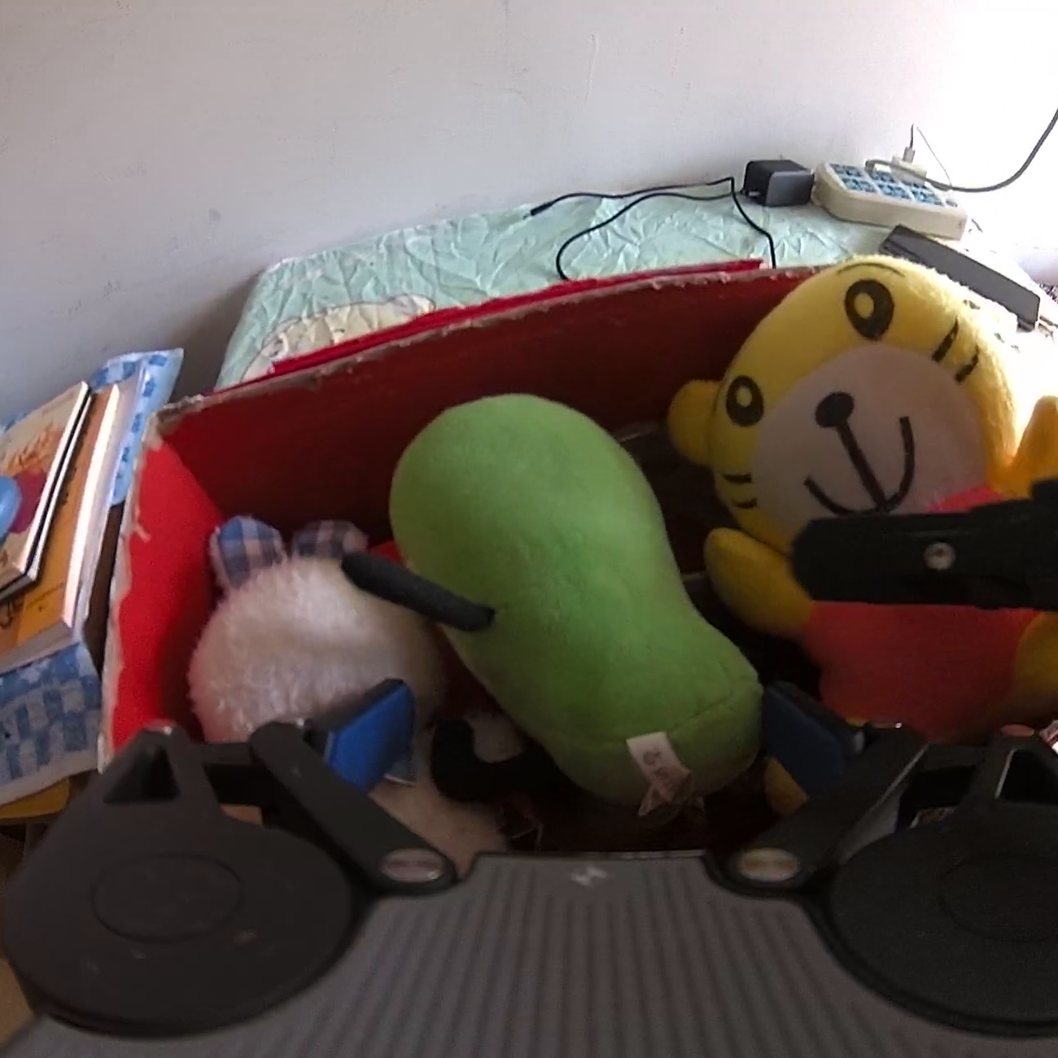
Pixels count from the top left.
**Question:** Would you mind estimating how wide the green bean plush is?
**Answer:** 66 mm

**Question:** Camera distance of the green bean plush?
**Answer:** 148 mm

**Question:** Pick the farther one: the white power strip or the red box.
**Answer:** the white power strip

